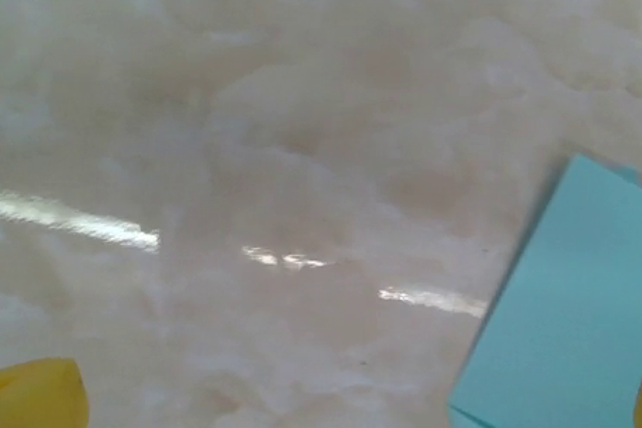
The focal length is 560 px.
how far from the paper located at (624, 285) are the gripper tips right now
(Unit: centimetres) Format: JSON
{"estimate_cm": 14.4}
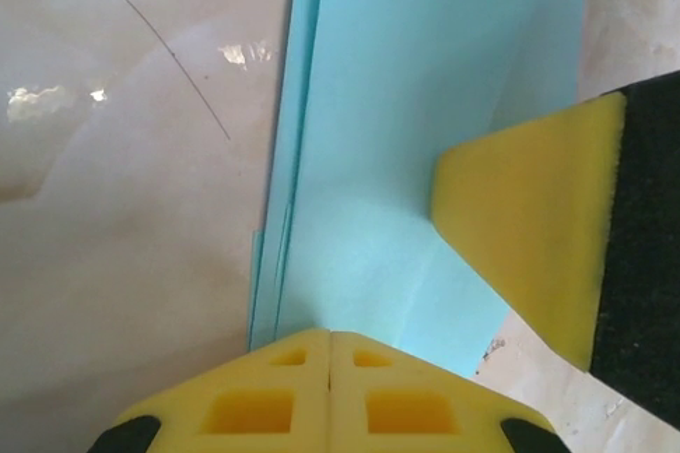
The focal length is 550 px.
how far from the paper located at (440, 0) are the gripper tips right now
(Unit: centimetres) Format: JSON
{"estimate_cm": 7.2}
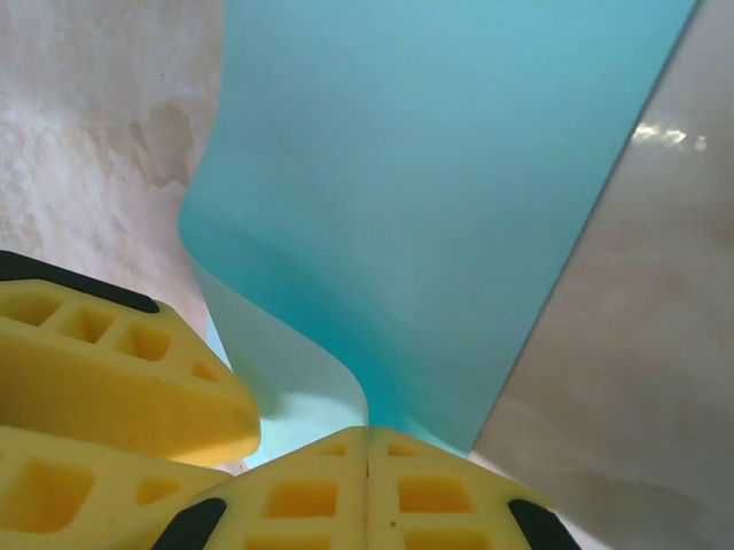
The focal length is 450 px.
how far from the paper located at (406, 165) are the gripper tips right now
(Unit: centimetres) Format: JSON
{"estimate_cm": 5.8}
